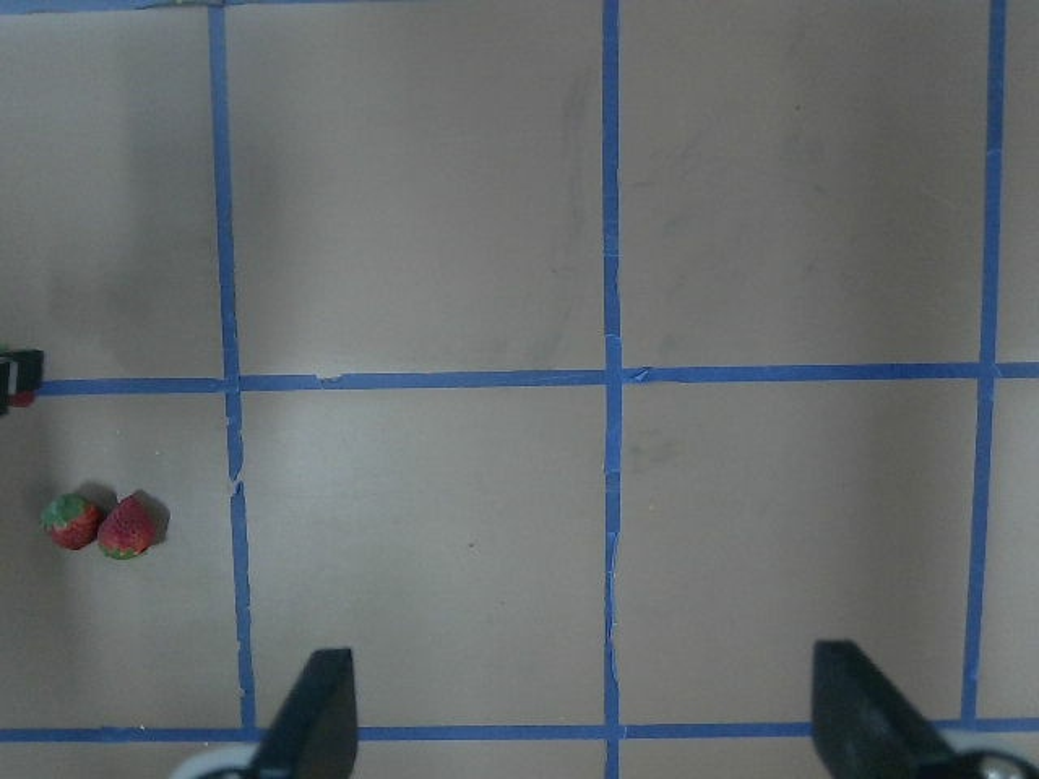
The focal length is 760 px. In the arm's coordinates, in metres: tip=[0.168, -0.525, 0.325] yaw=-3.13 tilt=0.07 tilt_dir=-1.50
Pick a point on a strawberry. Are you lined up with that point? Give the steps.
Strawberry: pixel (70, 520)
Where the gripper would land: (549, 465)
Gap right in the image ≈ -0.294 m
Gap up in the image ≈ -0.024 m
Image right, in the arm's axes = (cos(yaw), sin(yaw)) = (cos(-3.13), sin(-3.13)) = (-1.000, -0.012)
Image up, in the arm's axes = (-sin(yaw), cos(yaw)) = (0.012, -1.000)
Move = gap right × image right + gap up × image up = -0.294 × (-1.000, -0.012) + (-0.024) × (0.012, -1.000) = (0.294, 0.028) m
Target = tip + move = (0.168, -0.525) + (0.294, 0.028) = (0.462, -0.497) m
Length of the move = √(0.294² + 0.028²) = 0.295 m
Lined up (within 0.02 m)? 0.295 ≥ 0.02, so no
